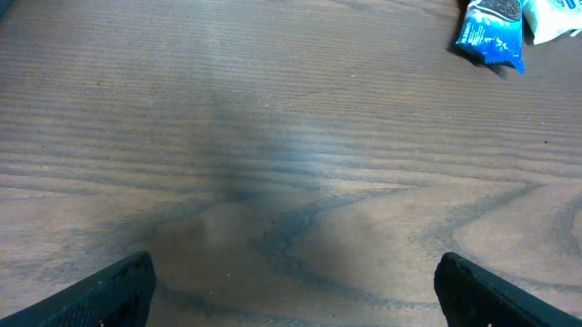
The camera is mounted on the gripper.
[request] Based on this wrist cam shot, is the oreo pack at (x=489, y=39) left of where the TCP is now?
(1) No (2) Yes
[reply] (1)
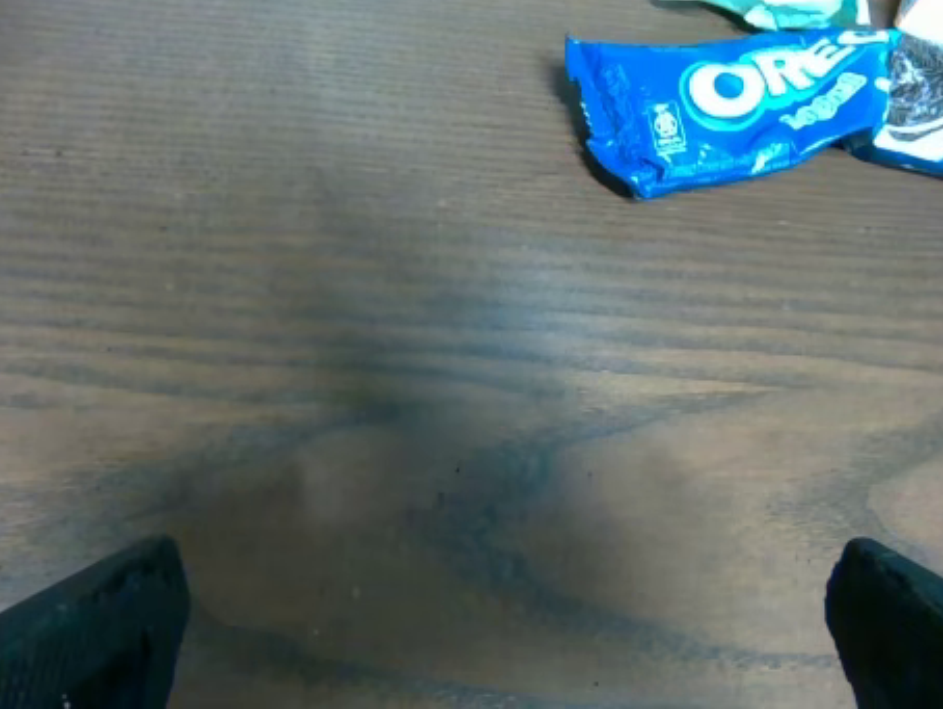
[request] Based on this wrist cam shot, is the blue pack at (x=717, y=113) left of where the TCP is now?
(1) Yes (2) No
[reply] (2)
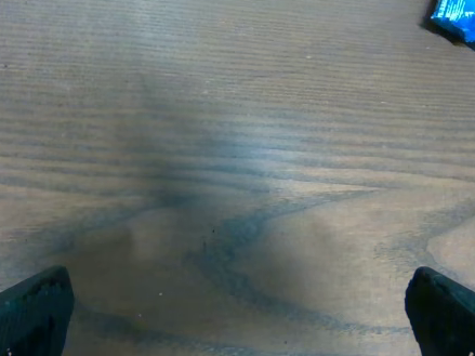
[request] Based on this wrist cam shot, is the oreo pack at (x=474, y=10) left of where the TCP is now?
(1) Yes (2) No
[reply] (2)
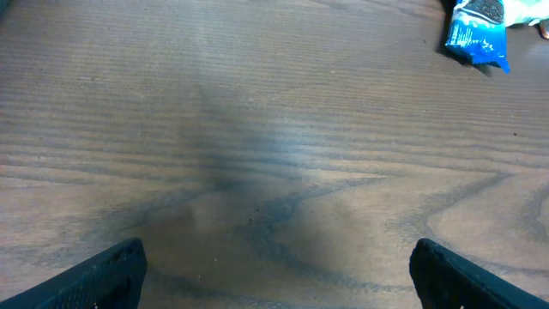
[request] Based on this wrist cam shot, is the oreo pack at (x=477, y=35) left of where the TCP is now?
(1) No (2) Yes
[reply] (1)
